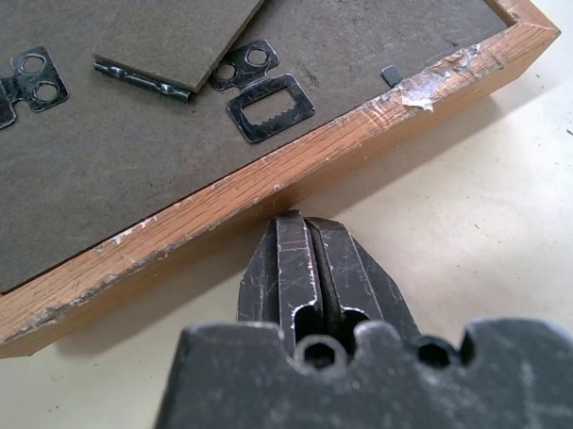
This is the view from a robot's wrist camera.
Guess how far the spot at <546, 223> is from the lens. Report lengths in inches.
4.6
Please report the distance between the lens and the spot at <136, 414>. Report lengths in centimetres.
9.8
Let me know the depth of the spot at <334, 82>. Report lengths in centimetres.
10.5
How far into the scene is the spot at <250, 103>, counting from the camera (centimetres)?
10.3
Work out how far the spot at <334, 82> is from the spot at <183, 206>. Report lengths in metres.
0.054
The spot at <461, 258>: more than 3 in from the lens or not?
yes
